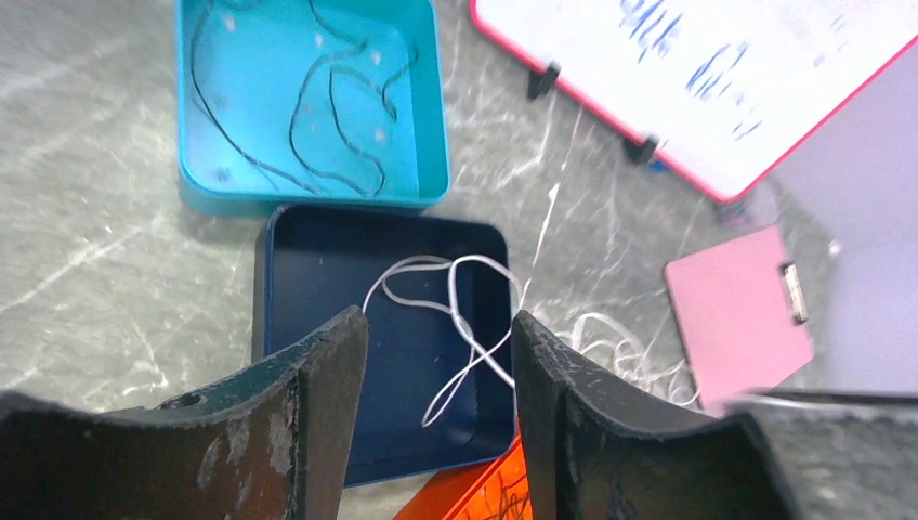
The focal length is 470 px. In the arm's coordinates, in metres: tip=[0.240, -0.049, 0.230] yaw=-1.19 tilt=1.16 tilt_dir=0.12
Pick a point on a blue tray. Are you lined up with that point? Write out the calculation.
Blue tray: pixel (329, 248)
Spot straight below the gripper: (287, 337)
Error right in the image ≈ 0.026 m
Error up in the image ≈ 0.069 m
Image right, in the arm's axes = (cos(yaw), sin(yaw)) = (cos(-1.19), sin(-1.19)) = (0.372, -0.928)
Image up, in the arm's axes = (-sin(yaw), cos(yaw)) = (0.928, 0.372)
Move = error right × image right + error up × image up = 0.026 × (0.372, -0.928) + 0.069 × (0.928, 0.372) = (0.074, 0.002) m
Goal = tip + move = (0.240, -0.049) + (0.074, 0.002) = (0.314, -0.047) m
Distance to move = √(0.074² + 0.002²) = 0.074 m
Lined up (within 0.02 m)? 0.074 ≥ 0.02, so no
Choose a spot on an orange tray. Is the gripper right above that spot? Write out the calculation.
Orange tray: pixel (463, 493)
Spot straight below the gripper: (287, 337)
Error right in the image ≈ 0.124 m
Error up in the image ≈ -0.111 m
Image right, in the arm's axes = (cos(yaw), sin(yaw)) = (cos(-1.19), sin(-1.19)) = (0.372, -0.928)
Image up, in the arm's axes = (-sin(yaw), cos(yaw)) = (0.928, 0.372)
Move = error right × image right + error up × image up = 0.124 × (0.372, -0.928) + (-0.111) × (0.928, 0.372) = (-0.057, -0.156) m
Goal = tip + move = (0.240, -0.049) + (-0.057, -0.156) = (0.183, -0.205) m
Distance to move = √((-0.057)² + (-0.156)²) = 0.166 m
Lined up (within 0.02 m)? 0.166 ≥ 0.02, so no
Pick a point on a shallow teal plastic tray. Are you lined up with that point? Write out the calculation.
Shallow teal plastic tray: pixel (311, 94)
Spot straight below the gripper: (287, 337)
Error right in the image ≈ 0.001 m
Error up in the image ≈ 0.193 m
Image right, in the arm's axes = (cos(yaw), sin(yaw)) = (cos(-1.19), sin(-1.19)) = (0.372, -0.928)
Image up, in the arm's axes = (-sin(yaw), cos(yaw)) = (0.928, 0.372)
Move = error right × image right + error up × image up = 0.001 × (0.372, -0.928) + 0.193 × (0.928, 0.372) = (0.179, 0.071) m
Goal = tip + move = (0.240, -0.049) + (0.179, 0.071) = (0.419, 0.022) m
Distance to move = √(0.179² + 0.071²) = 0.193 m
Lined up (within 0.02 m)? 0.193 ≥ 0.02, so no
